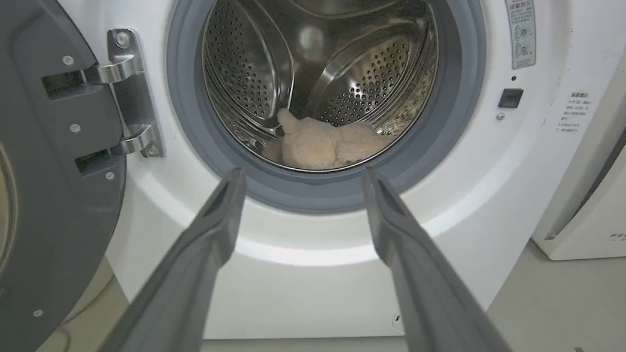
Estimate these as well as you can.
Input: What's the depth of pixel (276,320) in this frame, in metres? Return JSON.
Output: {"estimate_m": 0.517}
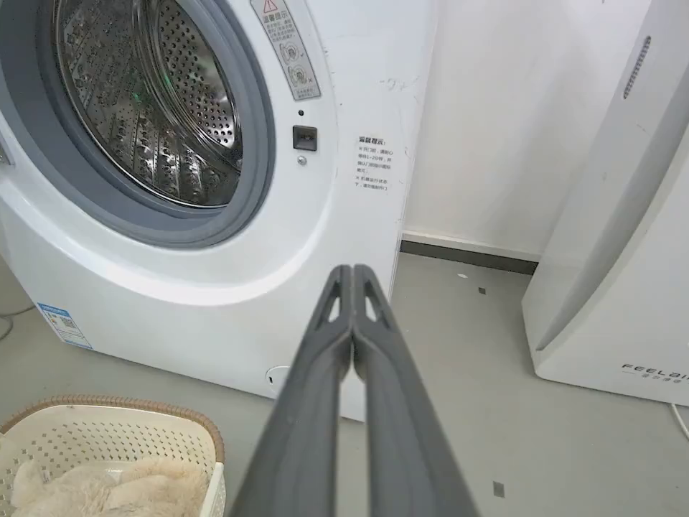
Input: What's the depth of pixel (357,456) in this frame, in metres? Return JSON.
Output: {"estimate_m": 0.564}
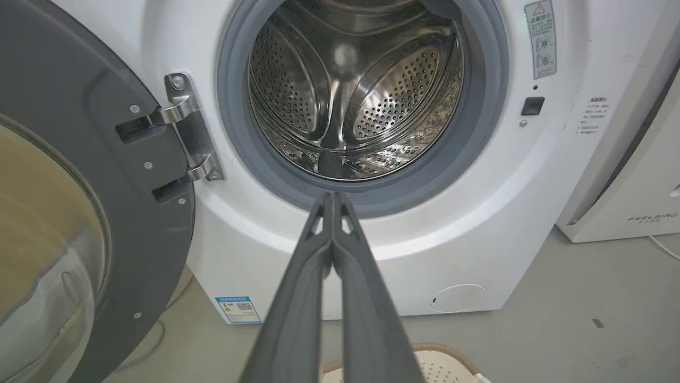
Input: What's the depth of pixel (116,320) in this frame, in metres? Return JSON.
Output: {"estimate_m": 0.294}
